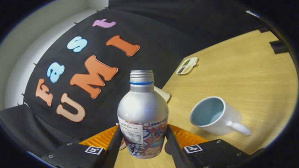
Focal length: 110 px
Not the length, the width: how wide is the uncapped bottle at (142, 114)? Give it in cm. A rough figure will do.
6 centimetres
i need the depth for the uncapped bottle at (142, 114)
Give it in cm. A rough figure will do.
10 centimetres
